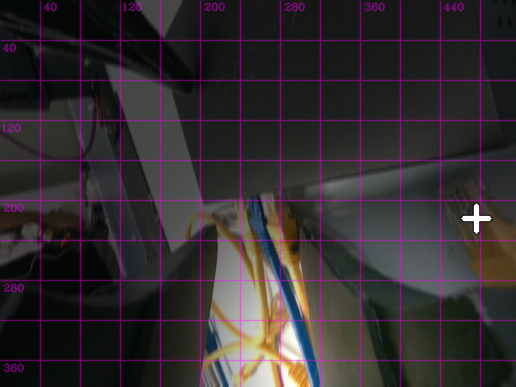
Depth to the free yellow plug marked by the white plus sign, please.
Approximately 9.2 cm
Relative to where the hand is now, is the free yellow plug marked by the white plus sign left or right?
Right
